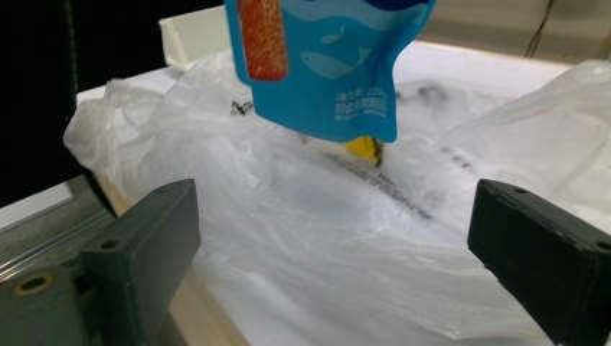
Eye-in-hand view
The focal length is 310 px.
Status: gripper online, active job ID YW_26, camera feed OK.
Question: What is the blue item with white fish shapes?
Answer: A snack pouch.

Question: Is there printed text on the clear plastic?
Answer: Yes, there is.

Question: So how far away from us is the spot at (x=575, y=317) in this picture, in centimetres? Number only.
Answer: 6

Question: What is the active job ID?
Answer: YW_26

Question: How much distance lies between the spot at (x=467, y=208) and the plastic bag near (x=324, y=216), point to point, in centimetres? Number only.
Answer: 10

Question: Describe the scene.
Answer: A blue pouch with white fish shapes and an orange-brown picture is above crumpled clear plastic on a white surface. Dark gripper fingers show at the left and right, and something yellow and black is partly visible behind the pouch.

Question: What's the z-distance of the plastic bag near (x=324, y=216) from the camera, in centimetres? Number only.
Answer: 23

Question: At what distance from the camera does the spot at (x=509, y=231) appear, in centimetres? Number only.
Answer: 8

